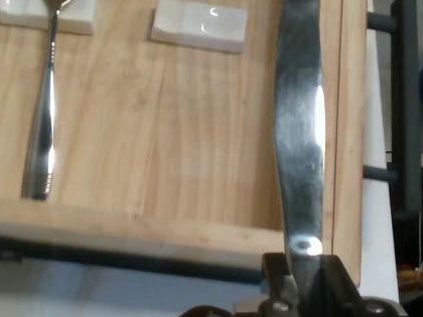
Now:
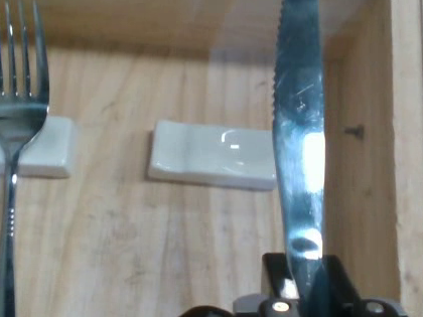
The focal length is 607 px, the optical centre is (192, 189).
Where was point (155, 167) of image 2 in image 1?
[156, 28]
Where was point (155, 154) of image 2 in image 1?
[156, 19]
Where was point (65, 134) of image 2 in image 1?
[92, 0]
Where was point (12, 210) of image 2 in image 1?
[52, 50]
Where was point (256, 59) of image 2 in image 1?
out of view
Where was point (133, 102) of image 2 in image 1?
out of view
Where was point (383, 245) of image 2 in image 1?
hidden
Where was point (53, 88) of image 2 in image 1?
out of view
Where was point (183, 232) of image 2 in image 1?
[175, 78]
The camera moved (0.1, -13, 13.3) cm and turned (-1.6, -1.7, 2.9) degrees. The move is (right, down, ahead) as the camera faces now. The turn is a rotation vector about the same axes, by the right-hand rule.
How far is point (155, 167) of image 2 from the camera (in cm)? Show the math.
Match in image 1: (156, 28)
Lens distortion: small
Corrected for the turn = (156, 28) rotated by (1.6, 1.7, -2.9) degrees = (165, 12)
Shift in y = 12 - 167 = -155 px
Pixels from centre = 12 - 189 = -177 px
Depth = (focal length * move down - pixels from centre * move ahead) / shift = (607 * (-13) - (-177) * 13.3) / (-155) = (-7891 - (-2354.1)) / (-155) = -5536.9 / (-155) = 35.7 cm
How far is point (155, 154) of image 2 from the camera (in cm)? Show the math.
Match in image 1: (156, 19)
Lens distortion: small
Corrected for the turn = (156, 19) rotated by (1.6, 1.7, -2.9) degrees = (165, 2)
Shift in y = 2 - 154 = -152 px
Pixels from centre = 2 - 189 = -187 px
Depth = (focal length * move down - pixels from centre * move ahead) / shift = (607 * (-13) - (-187) * 13.3) / (-152) = (-7891 - (-2487.1)) / (-152) = -5403.9 / (-152) = 35.6 cm
